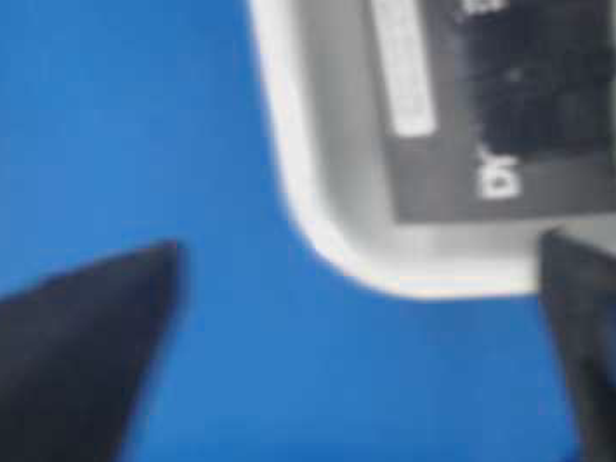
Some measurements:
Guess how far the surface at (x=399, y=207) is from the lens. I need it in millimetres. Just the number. 235
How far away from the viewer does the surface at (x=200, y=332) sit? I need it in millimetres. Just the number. 319
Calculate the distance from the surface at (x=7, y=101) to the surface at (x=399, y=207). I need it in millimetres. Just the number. 121
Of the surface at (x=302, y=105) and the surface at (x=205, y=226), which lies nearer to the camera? surface at (x=302, y=105)
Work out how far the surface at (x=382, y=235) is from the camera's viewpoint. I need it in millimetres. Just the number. 261
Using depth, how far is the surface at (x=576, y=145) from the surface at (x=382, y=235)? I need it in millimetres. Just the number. 57
